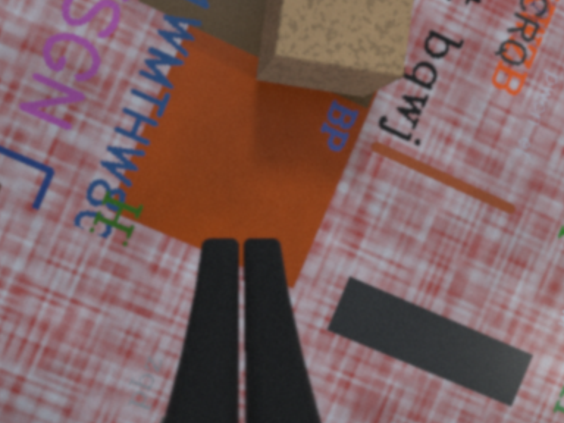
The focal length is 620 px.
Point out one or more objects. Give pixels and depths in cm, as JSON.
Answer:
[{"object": "box", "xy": [338, 8], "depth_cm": 27.8}]

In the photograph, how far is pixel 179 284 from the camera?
1.066ft

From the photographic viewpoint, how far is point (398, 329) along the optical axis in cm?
34.8

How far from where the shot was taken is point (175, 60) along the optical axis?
322mm

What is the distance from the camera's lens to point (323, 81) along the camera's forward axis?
314 millimetres

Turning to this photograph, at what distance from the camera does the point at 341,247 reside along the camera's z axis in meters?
0.341

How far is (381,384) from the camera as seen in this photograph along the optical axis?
34.7 centimetres

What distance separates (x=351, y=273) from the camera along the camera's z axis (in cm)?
34.3
